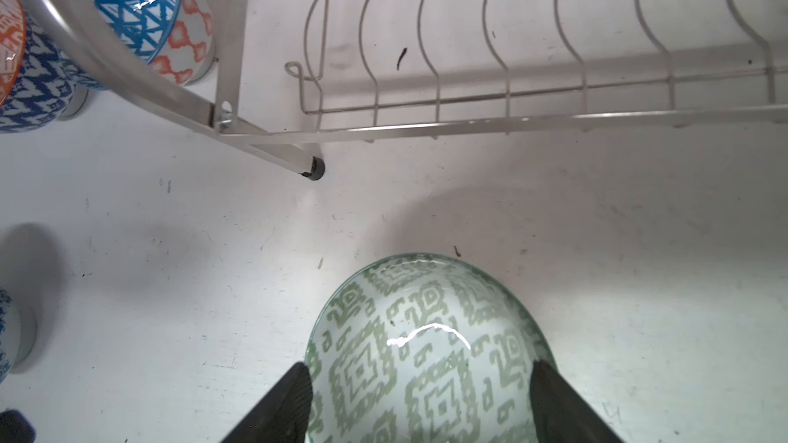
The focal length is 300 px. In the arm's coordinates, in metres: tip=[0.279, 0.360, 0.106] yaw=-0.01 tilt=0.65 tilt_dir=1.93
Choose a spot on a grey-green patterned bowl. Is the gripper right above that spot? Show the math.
Grey-green patterned bowl: at (427, 344)
Where the gripper would land: (452, 323)
Gap right in the image ≈ -0.015 m
Gap up in the image ≈ -0.011 m
Image right, in the arm's axes = (cos(yaw), sin(yaw)) = (cos(-0.01), sin(-0.01)) = (1.000, -0.010)
Image up, in the arm's axes = (-sin(yaw), cos(yaw)) = (0.010, 1.000)
Move = gap right × image right + gap up × image up = -0.015 × (1.000, -0.010) + (-0.011) × (0.010, 1.000) = (-0.015, -0.011) m
Target = tip + move = (0.279, 0.360) + (-0.015, -0.011) = (0.264, 0.349) m
Distance to move = √((-0.015)² + (-0.011)²) = 0.019 m
Lined up (within 0.02 m)? 0.019 < 0.02, so yes
